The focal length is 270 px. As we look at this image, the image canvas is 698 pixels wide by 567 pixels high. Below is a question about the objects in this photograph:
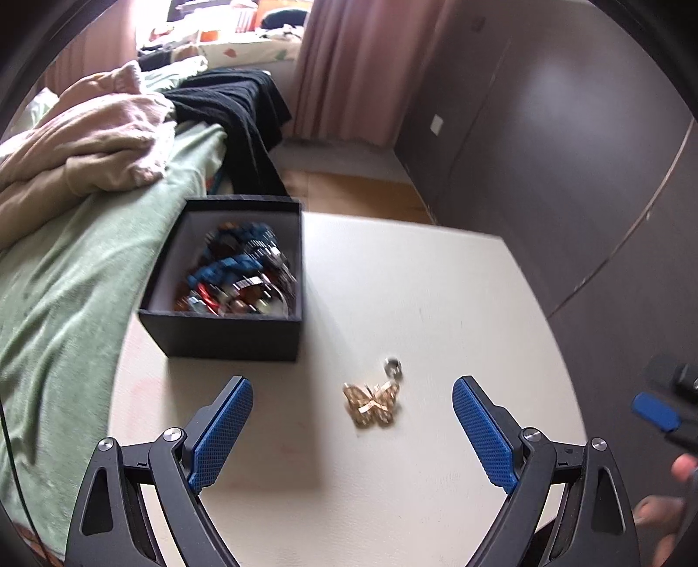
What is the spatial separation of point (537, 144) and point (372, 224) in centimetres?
67.8

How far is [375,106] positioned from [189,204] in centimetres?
147.3

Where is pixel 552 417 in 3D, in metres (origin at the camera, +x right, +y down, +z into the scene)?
(0.204, 0.116, 0.197)

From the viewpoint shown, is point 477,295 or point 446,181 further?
point 446,181

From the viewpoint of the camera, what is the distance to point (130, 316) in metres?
0.18

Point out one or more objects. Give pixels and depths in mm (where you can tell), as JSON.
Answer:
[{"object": "dark wall", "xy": [567, 152]}, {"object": "green sheet", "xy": [65, 284]}, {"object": "black open box", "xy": [227, 325], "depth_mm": 137}, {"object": "small silver ring", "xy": [392, 365]}, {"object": "white table", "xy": [436, 284], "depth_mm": 266}, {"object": "beige blanket", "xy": [87, 148]}]

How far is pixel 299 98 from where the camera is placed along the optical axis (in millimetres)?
1101

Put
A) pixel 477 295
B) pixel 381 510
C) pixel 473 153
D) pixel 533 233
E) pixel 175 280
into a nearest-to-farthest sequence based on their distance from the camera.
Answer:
pixel 381 510 < pixel 175 280 < pixel 477 295 < pixel 533 233 < pixel 473 153

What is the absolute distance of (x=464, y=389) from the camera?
99mm

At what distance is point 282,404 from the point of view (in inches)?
6.59

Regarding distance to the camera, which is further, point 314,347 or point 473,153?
point 473,153

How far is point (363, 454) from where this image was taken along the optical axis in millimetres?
159

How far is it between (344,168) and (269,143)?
45.4cm

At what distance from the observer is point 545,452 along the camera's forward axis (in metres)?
0.06

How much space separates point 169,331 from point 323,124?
1.51m

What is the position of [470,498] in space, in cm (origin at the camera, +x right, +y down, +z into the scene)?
(9.0, 14.7, 14.7)

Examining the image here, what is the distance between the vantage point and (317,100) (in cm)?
112.3

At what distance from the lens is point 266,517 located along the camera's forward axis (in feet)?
0.39
